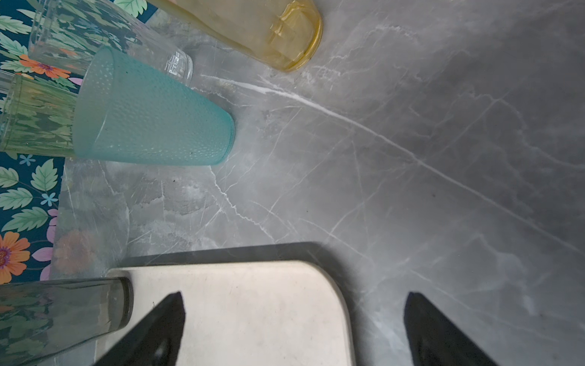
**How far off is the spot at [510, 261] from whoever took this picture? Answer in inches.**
5.1 inches

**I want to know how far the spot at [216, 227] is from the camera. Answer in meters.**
0.261 meters

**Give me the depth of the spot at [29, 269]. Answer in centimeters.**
61.7 centimeters

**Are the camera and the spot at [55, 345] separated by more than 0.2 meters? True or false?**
true

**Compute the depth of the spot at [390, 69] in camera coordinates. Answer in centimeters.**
17.0 centimeters

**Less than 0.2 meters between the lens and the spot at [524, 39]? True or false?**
true

